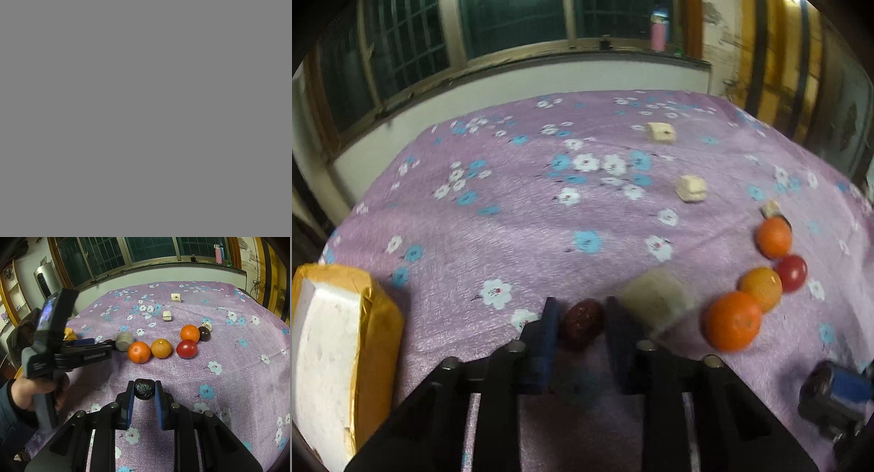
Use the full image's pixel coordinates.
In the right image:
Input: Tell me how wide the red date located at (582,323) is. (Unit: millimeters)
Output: 20 mm
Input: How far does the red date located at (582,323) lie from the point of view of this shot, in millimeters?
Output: 106 mm
